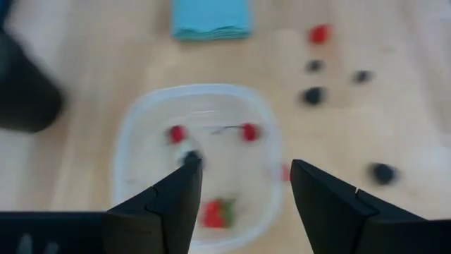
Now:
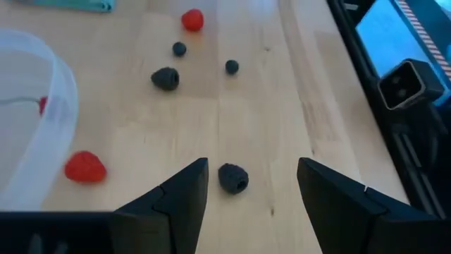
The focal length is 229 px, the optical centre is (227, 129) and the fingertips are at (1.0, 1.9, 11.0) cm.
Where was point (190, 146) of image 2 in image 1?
[340, 150]
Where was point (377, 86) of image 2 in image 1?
out of view
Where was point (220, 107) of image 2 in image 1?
[360, 114]
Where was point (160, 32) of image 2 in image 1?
[292, 50]
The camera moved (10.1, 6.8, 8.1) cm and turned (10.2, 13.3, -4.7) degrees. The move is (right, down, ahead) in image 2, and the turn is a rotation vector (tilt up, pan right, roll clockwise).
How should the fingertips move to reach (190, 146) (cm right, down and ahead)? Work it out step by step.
Match in image 1: (340, 150)
Lens distortion: small
Without the rotation = (340, 150) rotated by (-10.2, -13.3, 4.7) degrees = (279, 196)
Parallax in x = 279 − 190 = 89 px
Pixels from centre = 279 − 227 = 52 px
Depth = (focal length × move right − pixels from centre × move ahead) ÷ parallax = (229 × 10.1 − 52 × 8.1) ÷ 89 = (2312.9 − 421.2) ÷ 89 = 1891.7 ÷ 89 = 21.3 cm
Right of the camera = (x − centre x) × depth ÷ focal length = (190 − 227) × 21.3 ÷ 229 = -3.4 cm
Down from the camera = (y − centre y) × depth ÷ focal length = (146 − 129) × 21.3 ÷ 229 = 1.6 cm
From the fingertips = (right, down, depth) − fingertips = (-3.4, 1.6, 21.3) − (1.0, 1.9, 11.0) = (-4.4, -0.3, 10.3) cm
Between the fingers? no
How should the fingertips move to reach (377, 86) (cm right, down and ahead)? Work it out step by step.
Match in image 1: out of view, so can't triangulate
Depth by eye ≈ 27.3 cm
Right of the camera ≈ 18.1 cm
Down from the camera ≈ -5.2 cm
From the fingertips = (right, down, depth) − fingertips = (18.1, -5.2, 27.3) − (1.0, 1.9, 11.0) = (17.1, -7.1, 16.3) cm
Between the fingers? no
